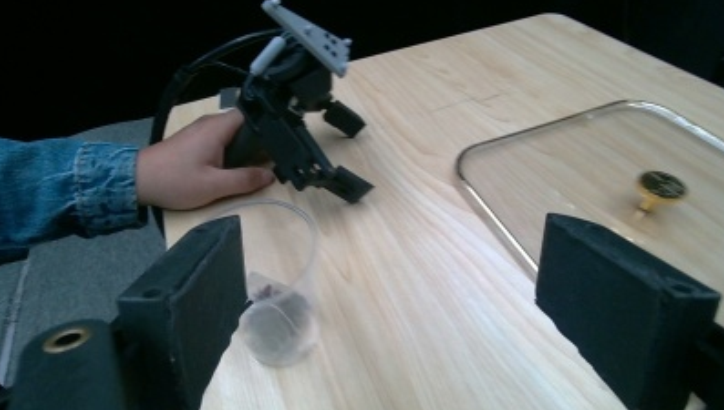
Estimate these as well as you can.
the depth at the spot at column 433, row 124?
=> 42.6 cm.
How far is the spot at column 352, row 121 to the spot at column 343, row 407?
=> 26.6 cm.
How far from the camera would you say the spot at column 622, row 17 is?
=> 140.3 cm.
